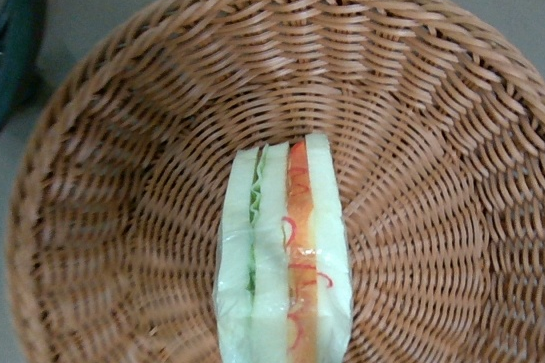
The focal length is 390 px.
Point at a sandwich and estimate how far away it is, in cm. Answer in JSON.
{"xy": [283, 315], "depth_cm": 13.6}
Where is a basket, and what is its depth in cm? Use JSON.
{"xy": [462, 226], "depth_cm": 22.5}
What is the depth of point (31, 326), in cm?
19.3
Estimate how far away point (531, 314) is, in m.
0.21
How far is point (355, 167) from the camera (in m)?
0.22
